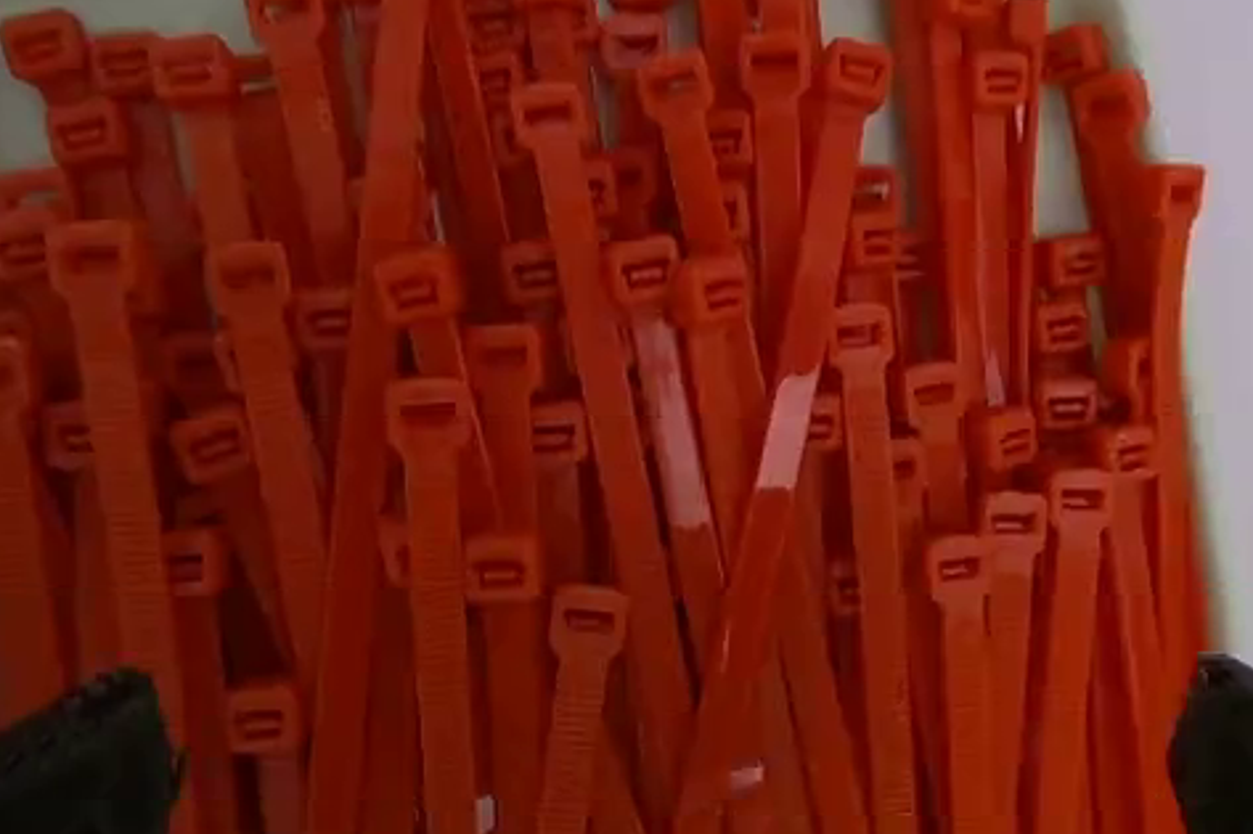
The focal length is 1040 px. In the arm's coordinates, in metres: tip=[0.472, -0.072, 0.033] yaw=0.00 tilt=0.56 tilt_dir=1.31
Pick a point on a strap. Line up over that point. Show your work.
Strap: at (589, 612)
Going straight down, the gripper lands at: (628, 643)
Error right in the image ≈ -0.005 m
Error up in the image ≈ 0.003 m
Image right, in the arm's axes = (cos(yaw), sin(yaw)) = (cos(0.00), sin(0.00)) = (1.000, 0.000)
Image up, in the arm's axes = (-sin(yaw), cos(yaw)) = (0.000, 1.000)
Move = error right × image right + error up × image up = -0.005 × (1.000, 0.000) + 0.003 × (0.000, 1.000) = (-0.005, 0.003) m
Goal = tip + move = (0.472, -0.072) + (-0.005, 0.003) = (0.467, -0.069) m
Distance to move = √((-0.005)² + 0.003²) = 0.006 m
Lined up before the move (within 0.02 m)? 0.006 < 0.02, so yes
